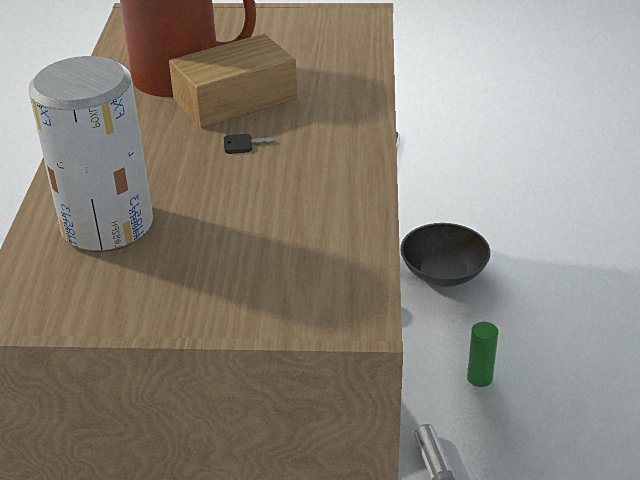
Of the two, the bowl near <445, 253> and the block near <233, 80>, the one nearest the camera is the block.
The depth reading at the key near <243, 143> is 802 millimeters.
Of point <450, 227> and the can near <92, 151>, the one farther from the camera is point <450, 227>.
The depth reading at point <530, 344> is 1060 millimeters.
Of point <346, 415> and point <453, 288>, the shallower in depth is point <346, 415>.
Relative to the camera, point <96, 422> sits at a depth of 672 millimeters.
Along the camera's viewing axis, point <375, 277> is 676 millimeters out.
